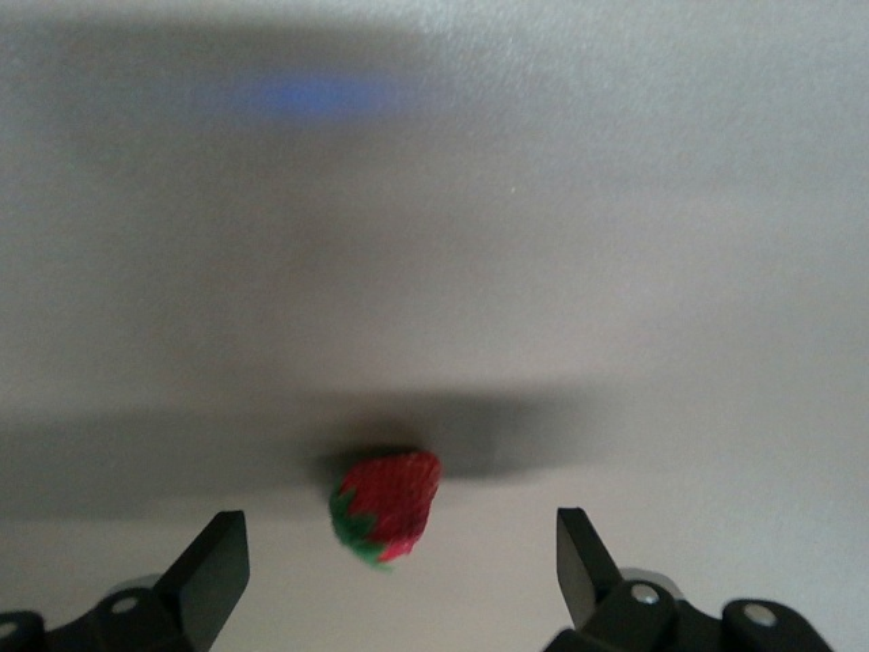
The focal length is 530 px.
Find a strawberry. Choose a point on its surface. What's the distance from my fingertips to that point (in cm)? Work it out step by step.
Where the fingertips would meet: at (403, 519), depth ≈ 16.4 cm
Strawberry: at (382, 503), depth ≈ 14.9 cm
Forward = object depth − fingertip depth = 14.9 − 16.4 = -1.5 cm
Right of the fingertips ≈ -0.5 cm
Down from the fingertips ≈ -1.0 cm
Straight-line distance = √(forward² + right² + down²) = √((-1.5)² + (-0.5)² + (-1.0)²) = 1.9 cm
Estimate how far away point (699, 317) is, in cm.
15.1
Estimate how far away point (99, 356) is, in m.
0.134
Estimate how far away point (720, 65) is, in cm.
12.0
